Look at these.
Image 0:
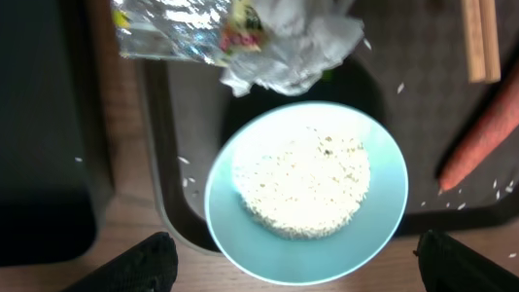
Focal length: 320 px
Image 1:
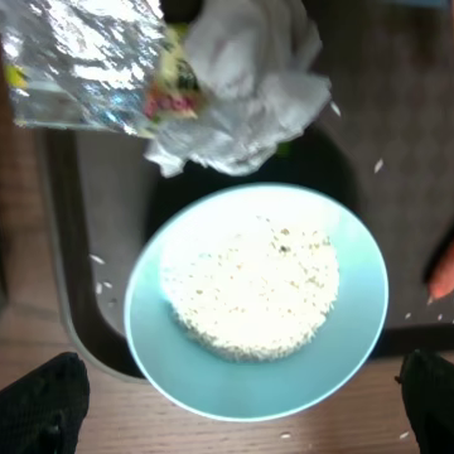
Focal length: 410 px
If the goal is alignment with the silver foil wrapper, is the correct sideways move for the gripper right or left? Left
